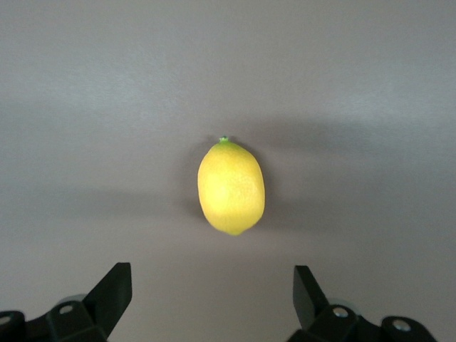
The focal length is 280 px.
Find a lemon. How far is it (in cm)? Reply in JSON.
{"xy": [230, 187], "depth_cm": 24.2}
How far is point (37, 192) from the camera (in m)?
0.288
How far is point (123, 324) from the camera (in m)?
0.324
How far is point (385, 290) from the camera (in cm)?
32.3
